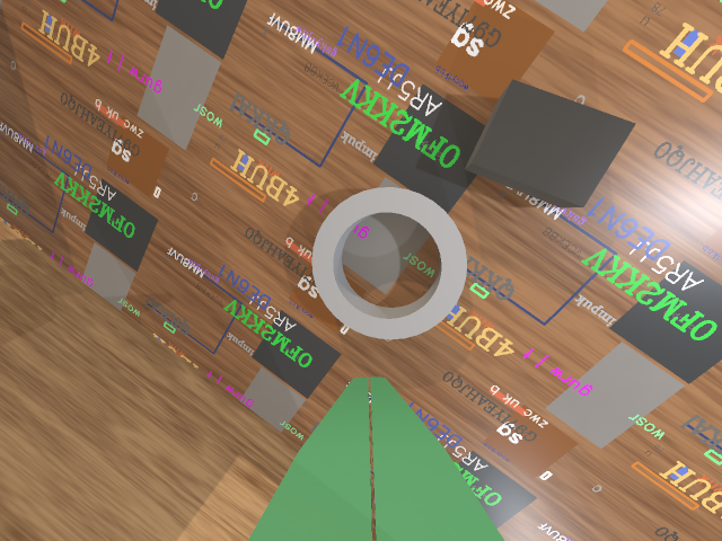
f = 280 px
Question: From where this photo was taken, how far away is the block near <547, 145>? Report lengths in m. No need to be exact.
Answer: 0.16 metres

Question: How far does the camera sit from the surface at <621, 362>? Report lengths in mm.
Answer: 201 millimetres

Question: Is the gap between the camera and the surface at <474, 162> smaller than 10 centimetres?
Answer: No

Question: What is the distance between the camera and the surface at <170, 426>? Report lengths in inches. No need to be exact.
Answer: 20 inches

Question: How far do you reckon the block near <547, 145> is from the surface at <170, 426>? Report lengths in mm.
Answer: 668 millimetres

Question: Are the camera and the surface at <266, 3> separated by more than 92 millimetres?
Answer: Yes

